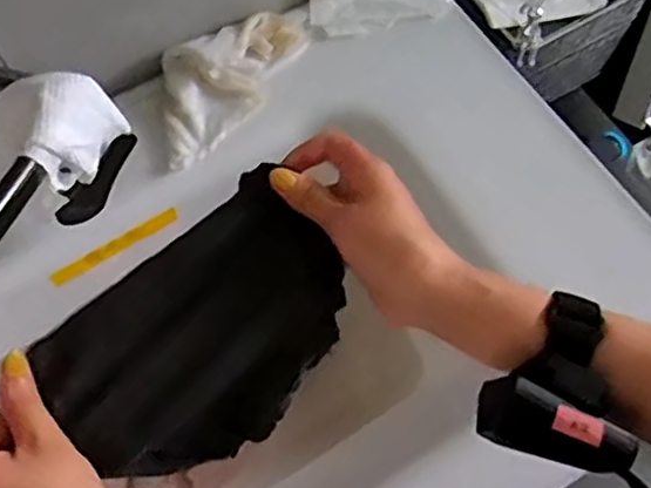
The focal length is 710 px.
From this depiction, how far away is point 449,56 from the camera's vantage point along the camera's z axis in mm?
663

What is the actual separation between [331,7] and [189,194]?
22.9cm

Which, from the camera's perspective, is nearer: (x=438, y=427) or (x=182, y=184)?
(x=438, y=427)

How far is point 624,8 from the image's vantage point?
2.604 ft

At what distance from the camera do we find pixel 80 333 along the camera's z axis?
39.4 cm

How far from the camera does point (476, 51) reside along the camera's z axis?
0.66 m

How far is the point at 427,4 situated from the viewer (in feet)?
2.22

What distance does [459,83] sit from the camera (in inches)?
25.90

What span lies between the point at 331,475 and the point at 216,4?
0.44 m

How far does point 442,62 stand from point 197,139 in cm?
24.2

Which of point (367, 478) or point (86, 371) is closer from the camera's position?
point (86, 371)

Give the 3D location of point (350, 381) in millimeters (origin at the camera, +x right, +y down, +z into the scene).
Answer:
(24, 140, 750)

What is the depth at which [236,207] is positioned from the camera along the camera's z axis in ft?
1.39

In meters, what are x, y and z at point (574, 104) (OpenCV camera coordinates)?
(0.369, -0.211, 1.059)

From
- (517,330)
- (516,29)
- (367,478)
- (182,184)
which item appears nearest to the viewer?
(517,330)

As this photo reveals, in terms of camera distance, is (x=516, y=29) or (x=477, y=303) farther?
(x=516, y=29)

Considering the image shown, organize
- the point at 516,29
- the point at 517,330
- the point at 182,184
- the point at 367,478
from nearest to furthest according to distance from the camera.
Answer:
1. the point at 517,330
2. the point at 367,478
3. the point at 182,184
4. the point at 516,29

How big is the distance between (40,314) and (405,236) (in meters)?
0.38

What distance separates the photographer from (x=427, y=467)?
0.54 m

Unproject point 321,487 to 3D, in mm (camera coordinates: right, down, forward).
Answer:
(-4, 186, 568)

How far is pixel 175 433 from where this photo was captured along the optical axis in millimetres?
403

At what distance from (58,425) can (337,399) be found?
0.41 meters

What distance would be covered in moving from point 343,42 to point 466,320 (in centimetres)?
37.6
